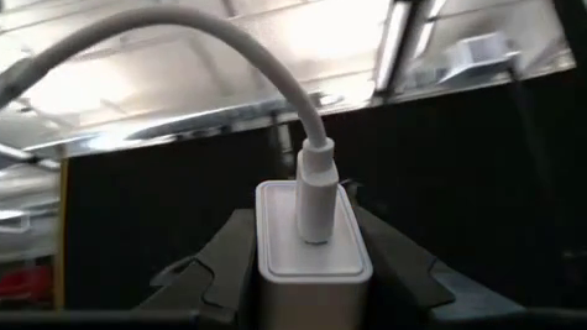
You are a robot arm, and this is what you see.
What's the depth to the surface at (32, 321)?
0.03 metres
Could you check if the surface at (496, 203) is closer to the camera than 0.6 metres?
no
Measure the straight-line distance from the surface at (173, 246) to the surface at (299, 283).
1.26 metres
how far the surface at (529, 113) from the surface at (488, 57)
2.05 metres
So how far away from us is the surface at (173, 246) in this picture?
1.25 metres
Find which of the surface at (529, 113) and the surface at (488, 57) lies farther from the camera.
the surface at (488, 57)
